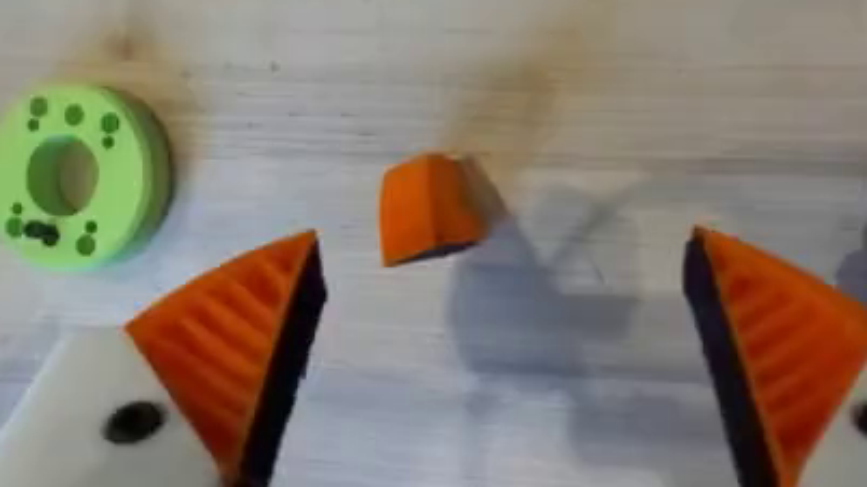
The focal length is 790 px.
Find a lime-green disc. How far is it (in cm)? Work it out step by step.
Position in the image: (74, 117)
Opposite edges: (77, 85), (77, 268)
Size in pixels = 268 - 85 = 183 px
Physical size ~ 8.5 cm
Distance = focal length * physical size / size in pixels = 790 * 8.5 / 183 = 36.7 cm
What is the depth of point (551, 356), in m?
0.34
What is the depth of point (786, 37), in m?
0.33
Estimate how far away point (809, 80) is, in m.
0.33
